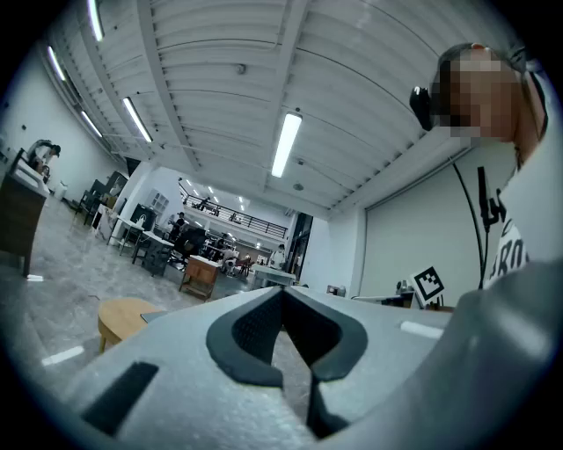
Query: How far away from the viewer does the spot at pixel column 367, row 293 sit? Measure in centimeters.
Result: 173
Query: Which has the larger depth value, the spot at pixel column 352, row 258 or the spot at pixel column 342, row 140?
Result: spot at pixel column 352, row 258
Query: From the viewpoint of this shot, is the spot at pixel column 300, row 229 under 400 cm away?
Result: No
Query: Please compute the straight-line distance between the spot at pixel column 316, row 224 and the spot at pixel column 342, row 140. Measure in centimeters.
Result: 309
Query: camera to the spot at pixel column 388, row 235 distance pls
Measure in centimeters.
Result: 175
